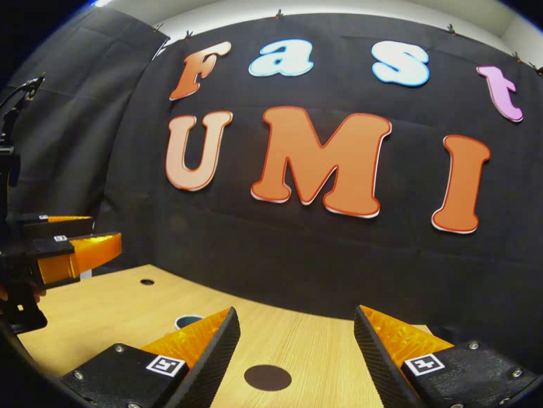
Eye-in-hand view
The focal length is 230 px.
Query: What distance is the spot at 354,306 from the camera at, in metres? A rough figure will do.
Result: 0.54 metres
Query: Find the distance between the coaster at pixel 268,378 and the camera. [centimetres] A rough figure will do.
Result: 30 centimetres
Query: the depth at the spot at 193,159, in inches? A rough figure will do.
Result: 28 inches
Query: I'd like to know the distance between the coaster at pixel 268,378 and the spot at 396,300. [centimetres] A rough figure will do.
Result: 42 centimetres
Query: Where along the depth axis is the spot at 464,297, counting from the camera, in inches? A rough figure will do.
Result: 16 inches
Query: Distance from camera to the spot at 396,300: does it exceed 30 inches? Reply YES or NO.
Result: NO
